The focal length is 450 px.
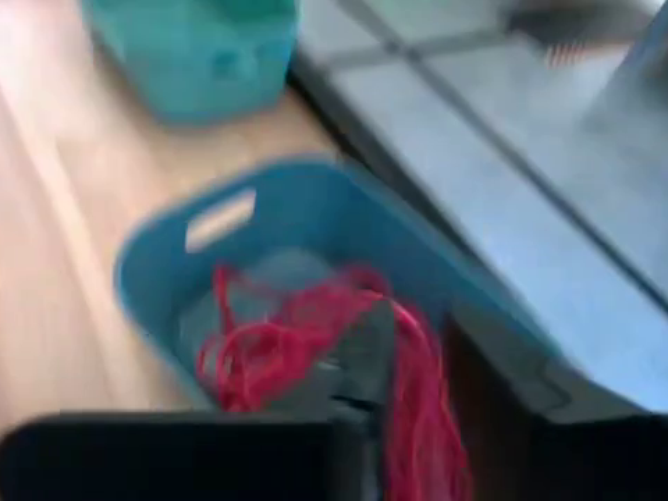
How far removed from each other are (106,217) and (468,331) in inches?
8.13

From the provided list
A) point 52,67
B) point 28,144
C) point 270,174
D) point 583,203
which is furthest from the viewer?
point 583,203

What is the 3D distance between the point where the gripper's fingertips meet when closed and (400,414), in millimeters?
79

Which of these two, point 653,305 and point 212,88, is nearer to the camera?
point 212,88

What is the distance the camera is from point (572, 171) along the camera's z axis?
5.467 feet

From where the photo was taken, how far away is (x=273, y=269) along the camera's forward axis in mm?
219

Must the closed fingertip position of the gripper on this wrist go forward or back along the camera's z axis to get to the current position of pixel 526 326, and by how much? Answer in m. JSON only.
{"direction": "forward", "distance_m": 0.057}

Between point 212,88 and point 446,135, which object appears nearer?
point 212,88

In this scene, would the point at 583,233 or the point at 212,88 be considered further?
the point at 583,233

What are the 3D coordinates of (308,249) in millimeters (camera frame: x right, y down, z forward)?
(-12, 0, 226)

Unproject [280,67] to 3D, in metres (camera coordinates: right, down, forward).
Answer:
(-0.032, -0.111, 0.277)

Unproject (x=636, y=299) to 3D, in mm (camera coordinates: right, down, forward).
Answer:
(952, 155, 1341)

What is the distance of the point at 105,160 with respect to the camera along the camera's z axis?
0.841 feet

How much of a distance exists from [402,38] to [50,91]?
201.9 cm

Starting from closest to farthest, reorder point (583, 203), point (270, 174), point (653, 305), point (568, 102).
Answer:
point (270, 174), point (653, 305), point (583, 203), point (568, 102)

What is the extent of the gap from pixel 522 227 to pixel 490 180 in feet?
0.705

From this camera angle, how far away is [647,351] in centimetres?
123.4

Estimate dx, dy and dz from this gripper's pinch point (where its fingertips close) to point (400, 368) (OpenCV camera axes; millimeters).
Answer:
(8, 30, 77)

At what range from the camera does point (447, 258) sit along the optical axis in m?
0.180

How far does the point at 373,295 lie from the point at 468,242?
68mm

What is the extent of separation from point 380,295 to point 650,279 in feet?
5.160

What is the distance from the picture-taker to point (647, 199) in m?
1.648

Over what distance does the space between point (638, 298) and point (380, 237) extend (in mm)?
1490

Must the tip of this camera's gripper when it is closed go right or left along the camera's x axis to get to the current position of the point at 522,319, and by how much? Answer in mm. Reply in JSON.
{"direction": "right", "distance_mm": 53}

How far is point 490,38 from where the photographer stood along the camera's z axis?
2.192m

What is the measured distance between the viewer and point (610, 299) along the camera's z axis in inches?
52.09

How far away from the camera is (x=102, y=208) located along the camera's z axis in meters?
0.238
